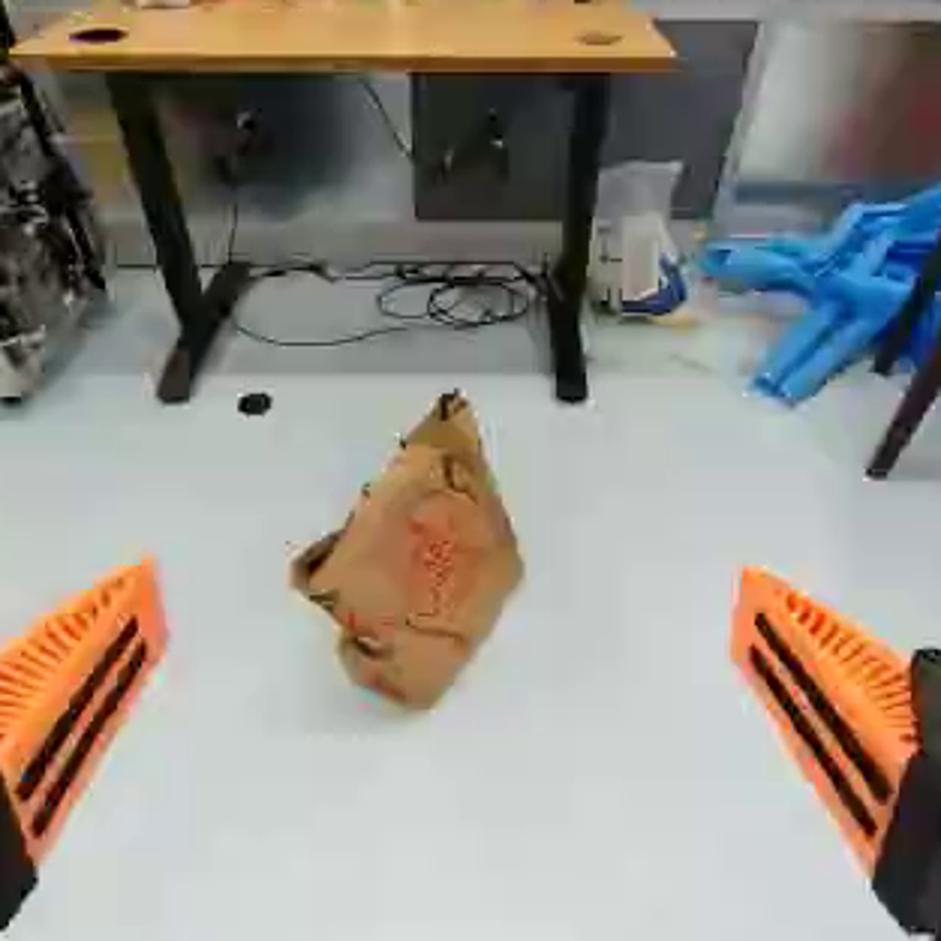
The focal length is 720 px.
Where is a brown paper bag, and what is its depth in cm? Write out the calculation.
Position in the image: (419, 569)
Edge pixels: (340, 659), (494, 486)
Size in the image = √((494 - 340)² + (659 - 486)²) = 232 px
Real size ≈ 33.8 cm
Depth = focal length · real size / size in the image = 720 · 33.8 / 232 = 104.9 cm
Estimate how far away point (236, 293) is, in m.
1.917
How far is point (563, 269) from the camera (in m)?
1.629
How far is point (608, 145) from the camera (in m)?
1.886
